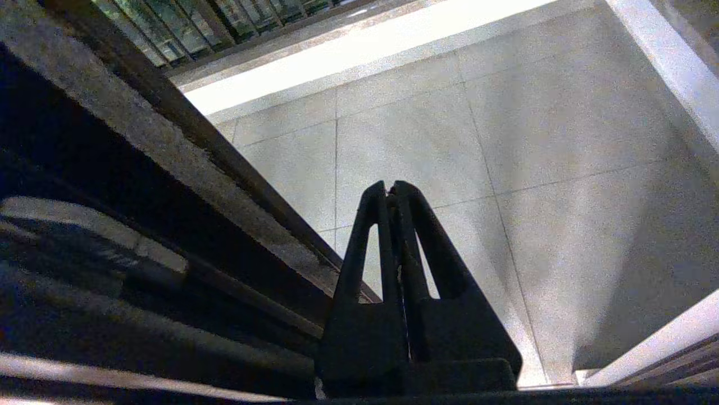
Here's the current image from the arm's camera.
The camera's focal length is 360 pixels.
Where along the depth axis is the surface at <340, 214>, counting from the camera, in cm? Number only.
152.4
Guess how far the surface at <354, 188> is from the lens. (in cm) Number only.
154.3
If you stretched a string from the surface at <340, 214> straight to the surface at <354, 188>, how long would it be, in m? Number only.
0.125
